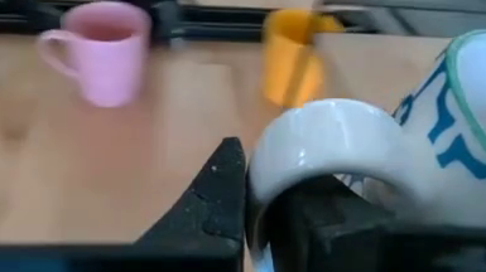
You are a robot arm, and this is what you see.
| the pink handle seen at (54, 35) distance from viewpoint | 45cm |
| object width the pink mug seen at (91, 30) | 11cm |
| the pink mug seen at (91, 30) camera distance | 47cm |
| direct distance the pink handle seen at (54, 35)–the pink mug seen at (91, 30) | 4cm |
